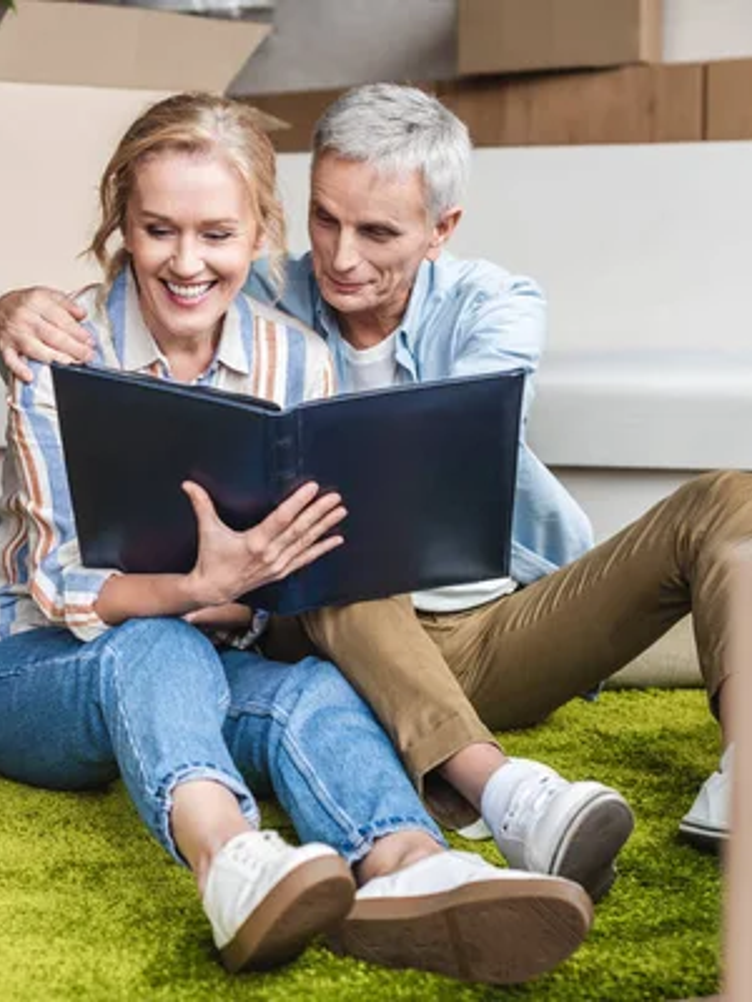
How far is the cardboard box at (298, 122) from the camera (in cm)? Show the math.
Endpoints: (239, 98), (351, 88)
Real size ≈ 21.4 cm
Apparent size = sqrt((351 - 239)^2 + (98 - 88)^2) = 112 px
Focal length ≈ 1770 px
Depth = focal length * real size / apparent size = 1770 * 21.4 / 112 = 338.2 cm
